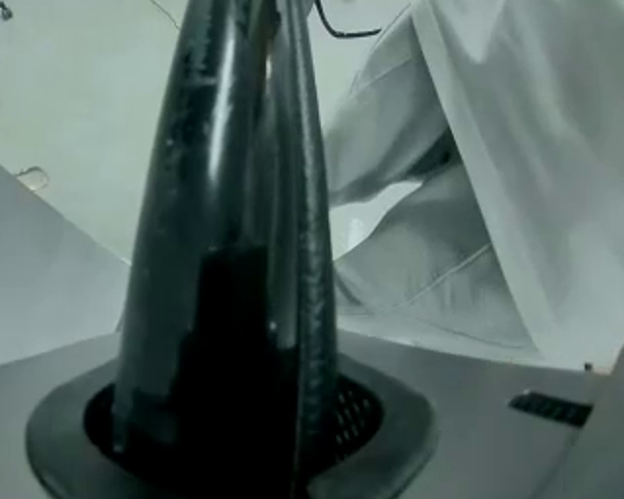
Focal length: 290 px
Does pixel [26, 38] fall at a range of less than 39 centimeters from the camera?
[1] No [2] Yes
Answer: [1]
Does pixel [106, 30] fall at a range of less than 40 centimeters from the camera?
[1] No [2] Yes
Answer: [1]
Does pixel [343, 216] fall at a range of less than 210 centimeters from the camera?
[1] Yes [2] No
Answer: [1]
